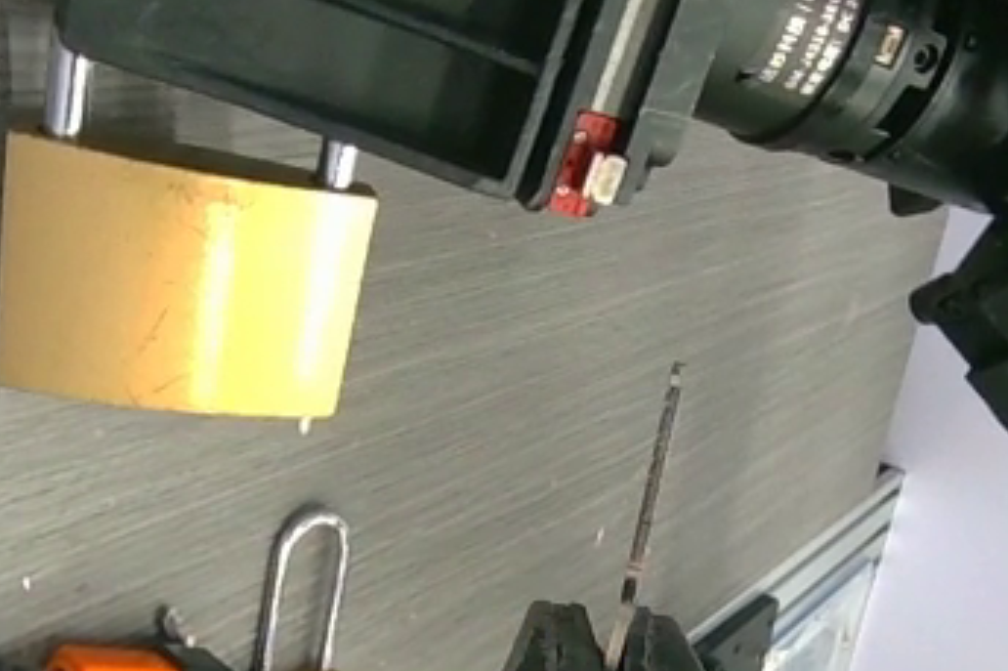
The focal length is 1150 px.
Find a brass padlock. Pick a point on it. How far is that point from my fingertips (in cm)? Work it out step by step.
Where the fingertips would meet: at (610, 628), depth: about 14.9 cm
Brass padlock: at (186, 276), depth: about 21.8 cm
Forward = object depth - fingertip depth = 21.8 - 14.9 = 6.9 cm
Right of the fingertips: about -8.2 cm
Down from the fingertips: about -5.8 cm
Total distance = sqrt(forward^2 + right^2 + down^2) = sqrt(6.9^2 + (-8.2)^2 + (-5.8)^2) = 12.2 cm
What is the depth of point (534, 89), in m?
0.179
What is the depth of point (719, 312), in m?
0.489
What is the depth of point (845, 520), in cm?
76.3
